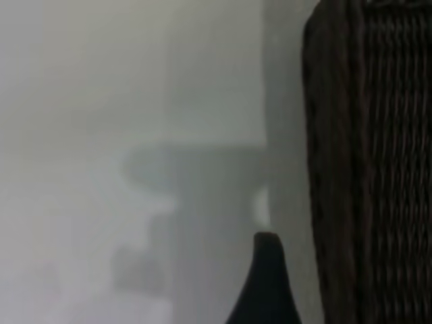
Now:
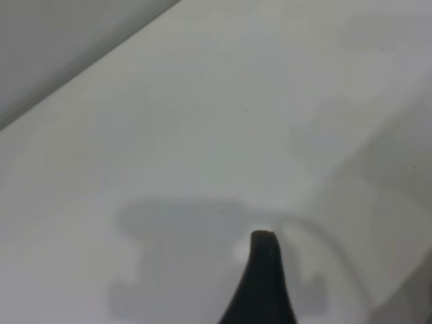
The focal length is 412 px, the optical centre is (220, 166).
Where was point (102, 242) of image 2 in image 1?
[49, 113]
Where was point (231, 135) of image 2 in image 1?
[226, 42]
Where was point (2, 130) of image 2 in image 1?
out of view
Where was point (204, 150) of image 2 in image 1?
[191, 49]
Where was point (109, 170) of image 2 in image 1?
[80, 38]
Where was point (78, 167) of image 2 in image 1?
[47, 24]
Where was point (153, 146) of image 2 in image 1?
[136, 27]
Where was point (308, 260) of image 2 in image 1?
[265, 201]
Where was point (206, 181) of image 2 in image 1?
[183, 84]
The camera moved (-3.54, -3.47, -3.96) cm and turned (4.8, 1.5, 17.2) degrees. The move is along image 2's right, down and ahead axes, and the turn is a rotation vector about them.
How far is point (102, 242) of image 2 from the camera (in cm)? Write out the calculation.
Same point in image 1: (49, 113)
Lens distortion: small
With the camera's turn undone = (49, 113) rotated by (-4.8, -1.5, -17.2) degrees = (34, 202)
Shift in x = 34 - 102 = -68 px
Pixels from centre = 34 - 220 = -186 px
Depth = (focal length · move right - pixels from centre · move ahead) / shift = (412 · (-3.54) - (-186) · (-3.96)) / (-68) = (-1458.48 - 736.56) / (-68) = -2195.04 / (-68) = 32.3 cm
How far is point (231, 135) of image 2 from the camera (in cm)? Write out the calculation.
Same point in image 1: (226, 42)
Lens distortion: small
With the camera's turn undone = (226, 42) rotated by (-4.8, -1.5, -17.2) degrees = (184, 83)
Shift in y = 83 - 135 = -52 px
Pixels from centre = 83 - 166 = -83 px
Depth = (focal length · move down - pixels from centre · move ahead) / shift = (412 · (-3.47) - (-83) · (-3.96)) / (-52) = (-1429.64 - 328.68) / (-52) = -1758.32 / (-52) = 33.8 cm
